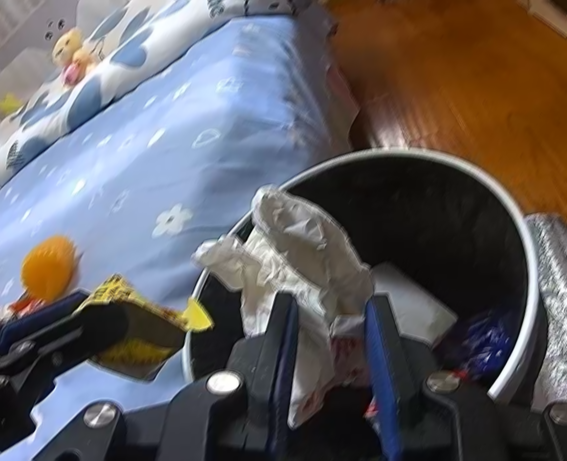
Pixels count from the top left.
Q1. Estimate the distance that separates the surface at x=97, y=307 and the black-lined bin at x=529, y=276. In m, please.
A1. 0.174

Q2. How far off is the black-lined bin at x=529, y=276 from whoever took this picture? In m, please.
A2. 0.149

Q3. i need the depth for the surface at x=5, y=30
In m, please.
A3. 2.034

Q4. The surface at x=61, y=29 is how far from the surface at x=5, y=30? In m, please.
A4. 1.135

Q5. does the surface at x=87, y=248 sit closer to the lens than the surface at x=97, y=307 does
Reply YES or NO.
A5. NO

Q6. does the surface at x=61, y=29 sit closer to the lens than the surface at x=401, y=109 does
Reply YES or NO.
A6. NO

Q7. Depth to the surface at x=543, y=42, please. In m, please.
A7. 1.061

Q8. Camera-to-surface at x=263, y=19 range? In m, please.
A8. 0.856

